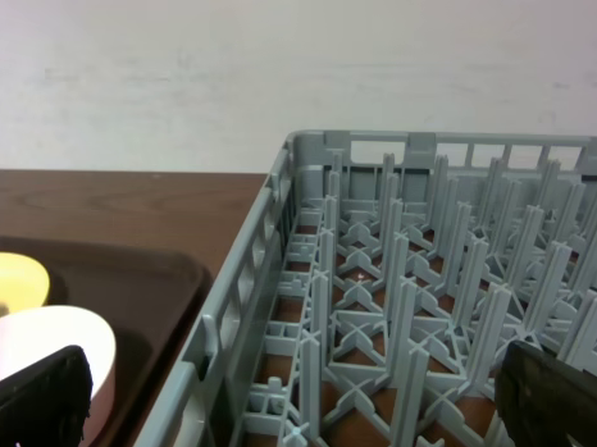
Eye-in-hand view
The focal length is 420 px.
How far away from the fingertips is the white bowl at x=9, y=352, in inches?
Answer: About 11.0 inches
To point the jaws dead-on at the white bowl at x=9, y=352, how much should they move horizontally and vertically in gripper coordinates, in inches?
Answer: Left 7.7 inches / down 5.0 inches
